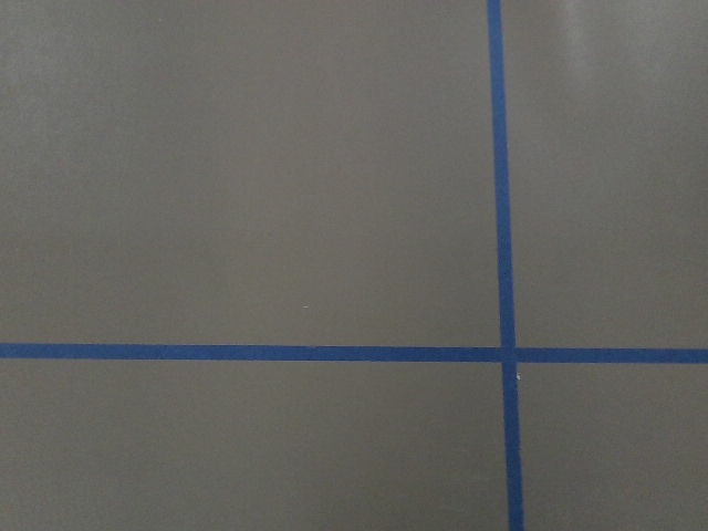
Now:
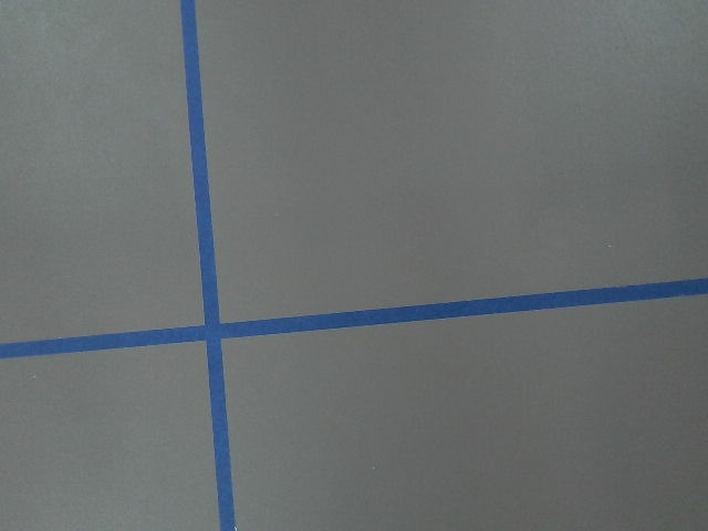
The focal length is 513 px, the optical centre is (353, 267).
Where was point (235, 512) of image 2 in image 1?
out of view
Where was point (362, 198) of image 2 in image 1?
[82, 236]
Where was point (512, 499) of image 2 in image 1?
out of view
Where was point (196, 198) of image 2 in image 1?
out of view
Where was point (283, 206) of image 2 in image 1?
[6, 235]
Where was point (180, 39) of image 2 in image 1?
out of view
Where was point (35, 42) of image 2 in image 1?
out of view
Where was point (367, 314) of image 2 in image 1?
[69, 348]
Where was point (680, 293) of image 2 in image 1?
[366, 358]
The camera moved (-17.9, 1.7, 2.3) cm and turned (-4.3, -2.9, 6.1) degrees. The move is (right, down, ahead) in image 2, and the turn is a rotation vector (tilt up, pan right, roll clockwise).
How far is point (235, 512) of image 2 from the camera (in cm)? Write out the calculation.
In image 1: out of view, so can't triangulate
Depth by eye ≈ 34.0 cm
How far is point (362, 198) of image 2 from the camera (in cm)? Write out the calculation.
In image 1: (82, 236)
Lens distortion: small
Corrected for the turn = (82, 236) rotated by (4.3, 2.9, -6.1) degrees = (109, 226)
Shift in x = 109 − 362 = -253 px
Pixels from centre = 109 − 353 = -244 px
Depth = (focal length × move right − pixels from centre × move ahead) ÷ shift = (513 × (-17.9) − (-244) × 2.3) ÷ (-253) = (-9182.7 − (-561.2)) ÷ (-253) = -8621.5 ÷ (-253) = 34.1 cm
